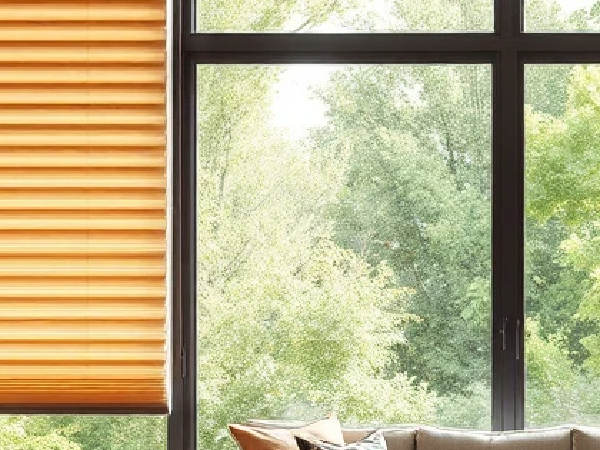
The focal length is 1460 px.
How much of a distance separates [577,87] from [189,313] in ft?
5.83

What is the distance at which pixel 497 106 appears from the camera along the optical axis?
5710 millimetres

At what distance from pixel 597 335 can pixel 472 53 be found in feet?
3.99

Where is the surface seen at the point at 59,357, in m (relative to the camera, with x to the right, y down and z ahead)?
(-0.92, 0.52, 5.83)

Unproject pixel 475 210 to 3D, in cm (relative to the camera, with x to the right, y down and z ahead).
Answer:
(69, -6, 573)

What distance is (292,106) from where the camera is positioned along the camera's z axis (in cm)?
584

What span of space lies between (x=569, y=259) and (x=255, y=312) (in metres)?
1.26

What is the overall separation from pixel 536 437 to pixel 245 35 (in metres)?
1.96

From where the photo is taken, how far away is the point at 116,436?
232 inches

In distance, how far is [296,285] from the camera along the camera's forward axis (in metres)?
5.78

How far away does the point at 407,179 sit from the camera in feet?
18.9

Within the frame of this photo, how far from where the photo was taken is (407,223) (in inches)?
226

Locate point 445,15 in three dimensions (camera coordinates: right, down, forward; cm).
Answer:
(58, -83, 578)

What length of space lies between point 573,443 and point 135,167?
2003 mm

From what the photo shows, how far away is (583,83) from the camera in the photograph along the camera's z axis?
567 centimetres

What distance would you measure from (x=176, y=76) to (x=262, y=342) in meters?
1.11

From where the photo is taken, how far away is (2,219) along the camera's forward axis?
5910 millimetres

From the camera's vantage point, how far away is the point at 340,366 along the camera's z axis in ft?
18.8
